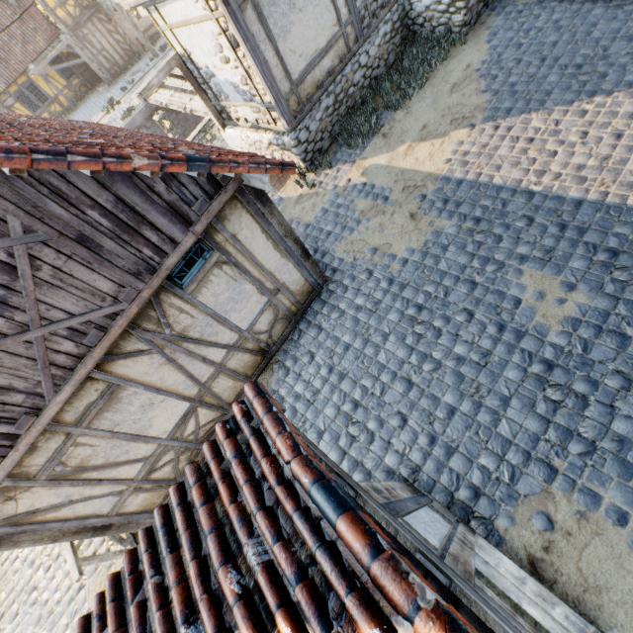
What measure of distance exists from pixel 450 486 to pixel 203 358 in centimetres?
405

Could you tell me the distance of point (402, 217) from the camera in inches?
257

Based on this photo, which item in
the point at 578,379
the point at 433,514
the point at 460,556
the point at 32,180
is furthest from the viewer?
the point at 578,379

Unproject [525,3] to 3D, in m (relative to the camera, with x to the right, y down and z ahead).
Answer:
(5.14, -7.68, 7.77)

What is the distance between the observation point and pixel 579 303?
179 inches

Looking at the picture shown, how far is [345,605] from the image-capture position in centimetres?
128

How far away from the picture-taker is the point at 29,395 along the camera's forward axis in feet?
10.9

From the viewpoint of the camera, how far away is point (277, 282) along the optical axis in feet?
18.3

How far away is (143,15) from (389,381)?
11.2m

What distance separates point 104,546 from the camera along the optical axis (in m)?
6.12

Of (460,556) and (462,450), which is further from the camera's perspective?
(462,450)

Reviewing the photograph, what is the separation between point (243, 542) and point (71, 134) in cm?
455

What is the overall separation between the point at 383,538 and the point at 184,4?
9218 mm

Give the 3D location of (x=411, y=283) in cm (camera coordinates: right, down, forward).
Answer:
(175, -61, 580)

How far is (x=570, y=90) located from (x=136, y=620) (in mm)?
9652

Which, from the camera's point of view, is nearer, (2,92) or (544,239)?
(544,239)

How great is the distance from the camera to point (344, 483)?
1.89 metres

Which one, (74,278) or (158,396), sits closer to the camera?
(74,278)

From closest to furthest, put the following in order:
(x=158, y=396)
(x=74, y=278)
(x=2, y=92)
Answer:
1. (x=74, y=278)
2. (x=158, y=396)
3. (x=2, y=92)

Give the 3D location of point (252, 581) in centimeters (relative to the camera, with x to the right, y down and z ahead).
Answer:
(-33, 136, 163)

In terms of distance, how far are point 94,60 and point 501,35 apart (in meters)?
24.9

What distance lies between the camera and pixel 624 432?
3787mm

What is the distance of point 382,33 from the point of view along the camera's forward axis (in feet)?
27.0
